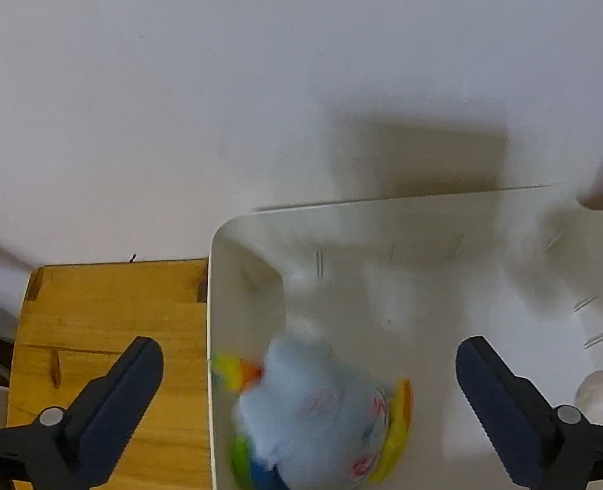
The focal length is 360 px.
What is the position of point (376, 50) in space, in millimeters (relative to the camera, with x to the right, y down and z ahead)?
(40, -104, 165)

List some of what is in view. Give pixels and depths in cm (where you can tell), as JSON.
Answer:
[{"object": "white wall", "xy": [247, 85], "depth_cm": 18.1}, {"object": "blue pony plush", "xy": [317, 430]}, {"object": "wooden stool", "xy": [103, 315], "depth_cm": 30.0}]

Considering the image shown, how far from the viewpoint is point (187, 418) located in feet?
0.83

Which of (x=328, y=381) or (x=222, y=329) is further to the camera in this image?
(x=222, y=329)

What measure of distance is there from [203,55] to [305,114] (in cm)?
7.1

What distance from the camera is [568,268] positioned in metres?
0.25

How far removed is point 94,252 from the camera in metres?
0.32

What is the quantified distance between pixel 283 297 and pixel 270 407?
133 mm

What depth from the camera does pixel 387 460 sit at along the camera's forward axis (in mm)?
198

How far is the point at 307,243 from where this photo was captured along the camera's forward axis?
291 millimetres

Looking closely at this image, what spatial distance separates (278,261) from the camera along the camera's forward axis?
0.996 ft

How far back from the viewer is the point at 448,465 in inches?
8.18

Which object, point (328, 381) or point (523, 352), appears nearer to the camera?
point (328, 381)

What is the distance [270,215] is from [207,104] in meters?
0.10

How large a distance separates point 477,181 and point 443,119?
3.21 inches

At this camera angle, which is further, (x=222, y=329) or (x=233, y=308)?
(x=233, y=308)

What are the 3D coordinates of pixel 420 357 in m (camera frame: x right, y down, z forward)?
(0.096, 0.092, 0.266)

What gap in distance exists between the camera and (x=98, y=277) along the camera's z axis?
1.053 feet
